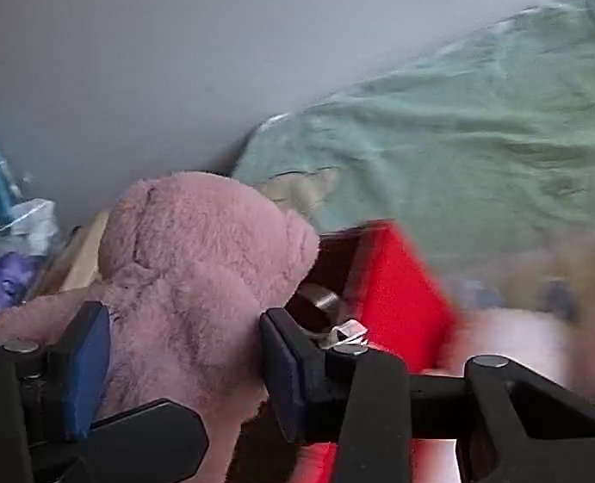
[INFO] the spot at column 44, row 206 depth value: 97 cm.
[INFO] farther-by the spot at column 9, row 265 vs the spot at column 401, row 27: 29 cm.
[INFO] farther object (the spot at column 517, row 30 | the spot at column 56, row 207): The spot at column 56, row 207.
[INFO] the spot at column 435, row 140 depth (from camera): 54 cm.
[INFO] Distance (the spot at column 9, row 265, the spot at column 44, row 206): 11 cm.
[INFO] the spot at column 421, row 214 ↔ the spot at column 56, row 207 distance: 75 cm.
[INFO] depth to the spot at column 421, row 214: 49 cm.
